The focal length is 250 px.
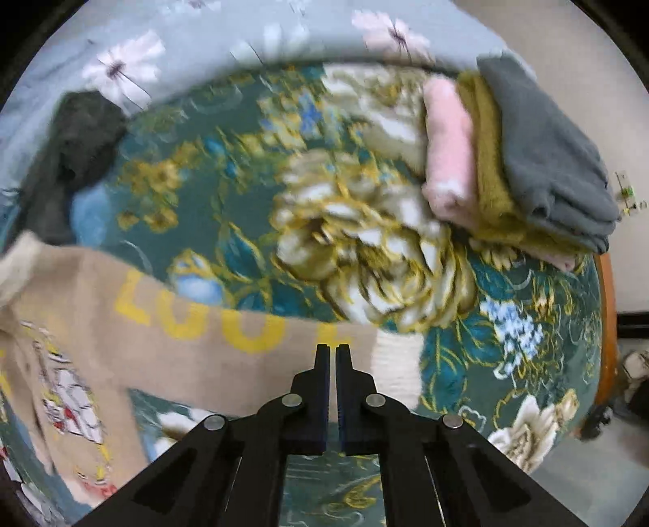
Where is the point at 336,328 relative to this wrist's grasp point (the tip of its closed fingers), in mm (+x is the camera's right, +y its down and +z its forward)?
(5, 5, 106)

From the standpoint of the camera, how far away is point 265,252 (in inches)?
9.24

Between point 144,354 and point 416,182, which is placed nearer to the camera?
point 144,354

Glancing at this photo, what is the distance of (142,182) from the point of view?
0.735 feet

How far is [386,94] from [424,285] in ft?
0.89

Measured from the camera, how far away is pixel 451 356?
24.7cm

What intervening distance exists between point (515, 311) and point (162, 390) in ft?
1.44

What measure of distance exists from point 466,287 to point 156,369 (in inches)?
14.09

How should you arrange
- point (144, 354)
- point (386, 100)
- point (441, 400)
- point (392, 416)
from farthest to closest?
point (386, 100) → point (441, 400) → point (144, 354) → point (392, 416)

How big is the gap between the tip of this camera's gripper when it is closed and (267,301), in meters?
0.12

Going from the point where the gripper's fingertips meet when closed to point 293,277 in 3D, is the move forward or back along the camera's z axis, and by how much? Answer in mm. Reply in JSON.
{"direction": "forward", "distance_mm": 106}

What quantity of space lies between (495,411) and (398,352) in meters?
0.18

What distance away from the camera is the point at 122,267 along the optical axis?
0.21m

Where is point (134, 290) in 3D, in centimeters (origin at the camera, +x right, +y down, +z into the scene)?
(-21.6, 0.6, 21.4)

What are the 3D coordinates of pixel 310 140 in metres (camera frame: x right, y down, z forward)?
(-0.022, -0.165, 0.251)

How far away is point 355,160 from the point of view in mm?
255

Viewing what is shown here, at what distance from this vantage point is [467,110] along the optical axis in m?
0.21

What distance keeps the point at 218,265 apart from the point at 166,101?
28.3 cm

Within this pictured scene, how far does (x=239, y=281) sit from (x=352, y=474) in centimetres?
24.3

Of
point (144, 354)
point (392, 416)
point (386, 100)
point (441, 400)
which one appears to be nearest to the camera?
point (392, 416)

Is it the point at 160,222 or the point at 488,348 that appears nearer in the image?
the point at 160,222

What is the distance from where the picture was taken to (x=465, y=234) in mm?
264

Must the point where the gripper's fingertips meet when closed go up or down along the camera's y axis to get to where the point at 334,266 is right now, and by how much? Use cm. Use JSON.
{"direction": "up", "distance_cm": 5.5}

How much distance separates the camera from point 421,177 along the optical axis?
0.26 m

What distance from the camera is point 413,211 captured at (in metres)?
0.26

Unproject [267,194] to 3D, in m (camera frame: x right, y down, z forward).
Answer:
(-0.064, -0.093, 0.240)
